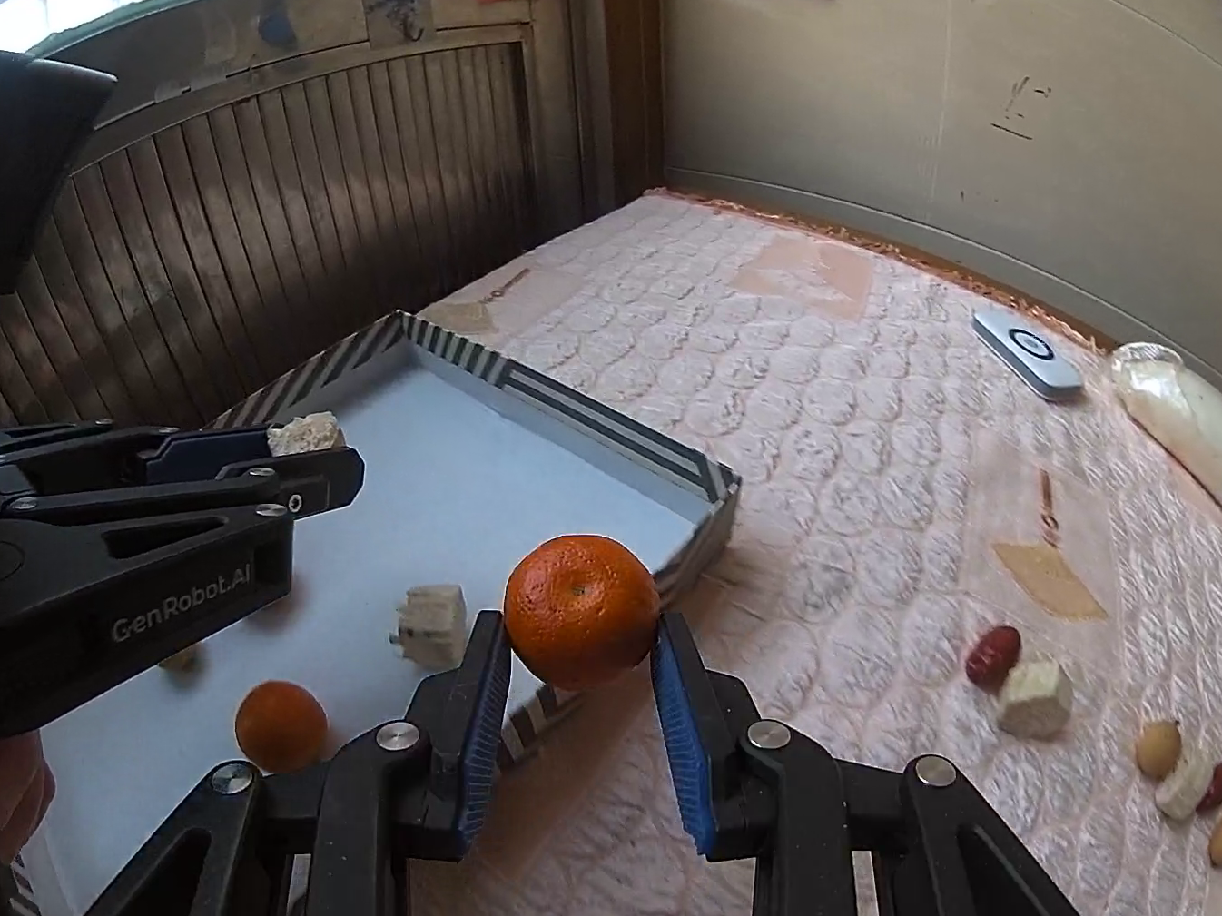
Operator: Reading this image like a line of English text, which would you reach first, the orange near 583,606 or the red date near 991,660?
Robot: The orange
Operator: If a laser dot intended for the orange near 583,606 fell on the red date, would the dot be off to the right or left of where it should be?
Robot: Right
